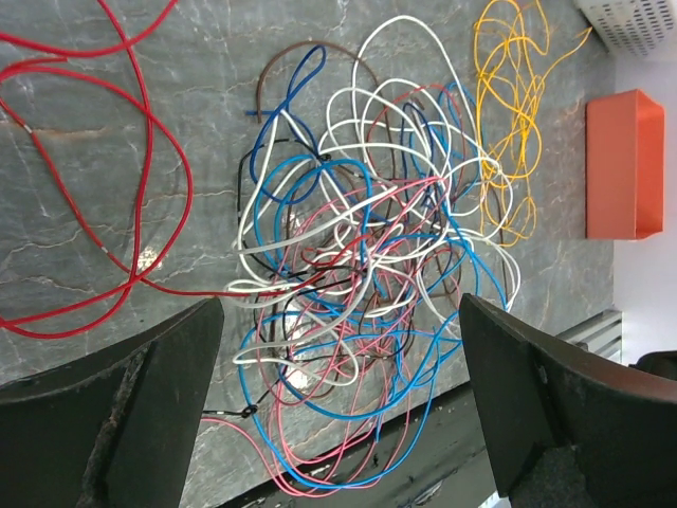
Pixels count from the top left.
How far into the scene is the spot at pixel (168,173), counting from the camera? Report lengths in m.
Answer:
0.189 m
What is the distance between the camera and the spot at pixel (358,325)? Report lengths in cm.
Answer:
27.1 cm
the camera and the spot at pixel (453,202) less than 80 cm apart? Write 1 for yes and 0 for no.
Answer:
1
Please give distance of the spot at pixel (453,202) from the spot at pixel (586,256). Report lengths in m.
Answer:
0.357 m
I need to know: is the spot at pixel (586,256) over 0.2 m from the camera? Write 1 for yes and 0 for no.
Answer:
1
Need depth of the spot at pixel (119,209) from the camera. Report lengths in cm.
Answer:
17.5 cm
